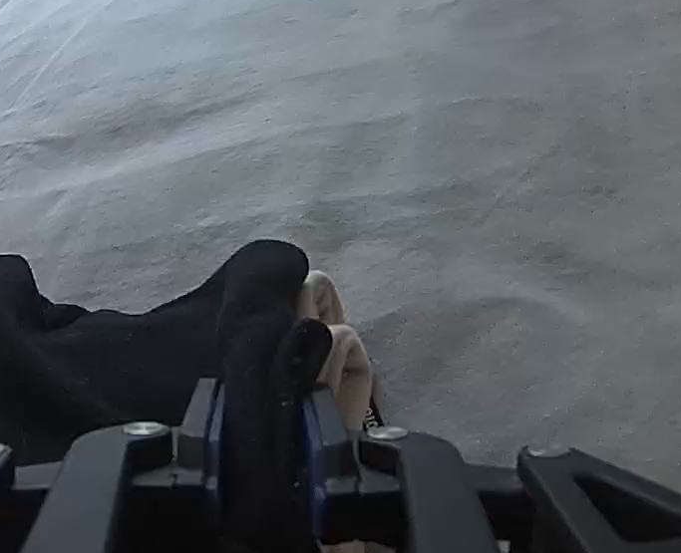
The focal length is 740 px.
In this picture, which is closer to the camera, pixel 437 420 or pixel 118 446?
pixel 118 446

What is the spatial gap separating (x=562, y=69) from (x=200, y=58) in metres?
0.226

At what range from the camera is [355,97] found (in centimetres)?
34.3

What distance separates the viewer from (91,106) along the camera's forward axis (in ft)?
1.401

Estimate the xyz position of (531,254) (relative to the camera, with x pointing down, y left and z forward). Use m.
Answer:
(-0.007, -0.063, 0.237)

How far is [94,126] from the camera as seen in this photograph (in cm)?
40.1

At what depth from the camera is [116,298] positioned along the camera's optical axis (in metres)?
0.274

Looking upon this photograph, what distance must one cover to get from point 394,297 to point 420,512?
0.159 meters

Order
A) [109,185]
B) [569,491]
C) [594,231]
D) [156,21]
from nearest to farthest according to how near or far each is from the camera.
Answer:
1. [569,491]
2. [594,231]
3. [109,185]
4. [156,21]

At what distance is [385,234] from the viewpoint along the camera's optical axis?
0.863 feet

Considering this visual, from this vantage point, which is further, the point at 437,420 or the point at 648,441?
the point at 437,420

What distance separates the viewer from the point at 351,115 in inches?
13.05

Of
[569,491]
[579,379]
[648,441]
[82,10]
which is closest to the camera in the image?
[569,491]

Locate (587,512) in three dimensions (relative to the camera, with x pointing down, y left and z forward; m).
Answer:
(0.027, -0.029, 0.079)

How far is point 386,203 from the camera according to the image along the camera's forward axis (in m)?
0.276

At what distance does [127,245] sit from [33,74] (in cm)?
28.9

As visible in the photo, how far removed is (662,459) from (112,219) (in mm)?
245

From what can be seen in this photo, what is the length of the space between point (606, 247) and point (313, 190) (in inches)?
4.68

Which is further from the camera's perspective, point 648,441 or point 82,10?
point 82,10

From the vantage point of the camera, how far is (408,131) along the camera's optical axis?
309mm

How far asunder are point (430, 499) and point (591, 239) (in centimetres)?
17.1

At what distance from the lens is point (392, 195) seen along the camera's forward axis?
10.96 inches

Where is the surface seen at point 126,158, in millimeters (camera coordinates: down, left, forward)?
(-59, 107, 358)
